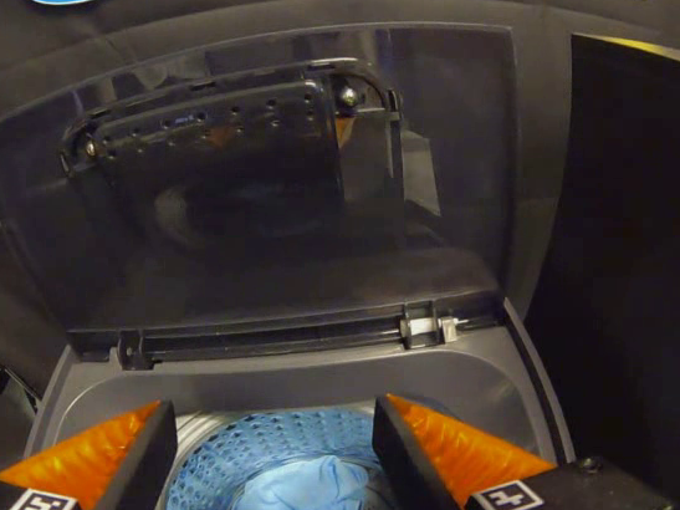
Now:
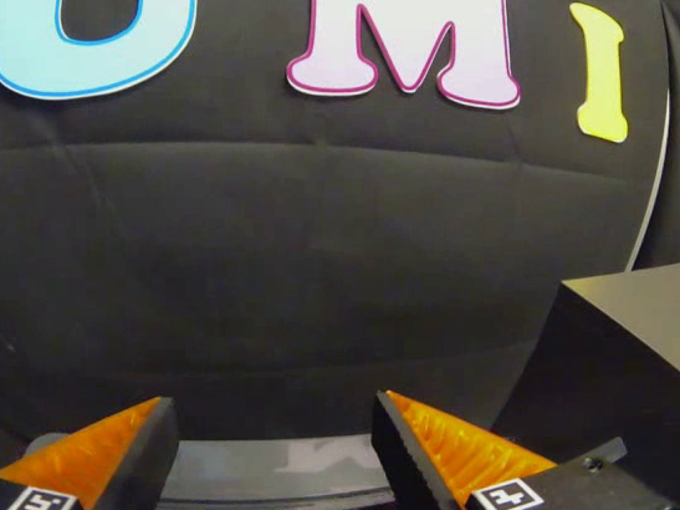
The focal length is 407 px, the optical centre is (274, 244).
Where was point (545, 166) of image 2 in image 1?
[573, 10]
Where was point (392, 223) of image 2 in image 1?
[427, 62]
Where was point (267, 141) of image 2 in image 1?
out of view
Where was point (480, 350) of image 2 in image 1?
[544, 199]
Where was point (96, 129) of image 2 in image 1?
[131, 16]
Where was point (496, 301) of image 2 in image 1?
[551, 146]
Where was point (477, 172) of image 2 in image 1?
[502, 14]
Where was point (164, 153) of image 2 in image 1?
[197, 23]
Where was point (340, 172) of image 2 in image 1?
[365, 18]
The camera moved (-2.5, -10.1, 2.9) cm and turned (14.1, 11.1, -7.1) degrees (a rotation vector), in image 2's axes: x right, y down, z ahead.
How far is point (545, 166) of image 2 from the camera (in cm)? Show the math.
In image 1: (573, 10)
Lens distortion: too large to triangulate
Depth ≈ 54.8 cm
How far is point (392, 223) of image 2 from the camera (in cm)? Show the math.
In image 1: (427, 62)
Lens distortion: too large to triangulate
Depth ≈ 53.2 cm
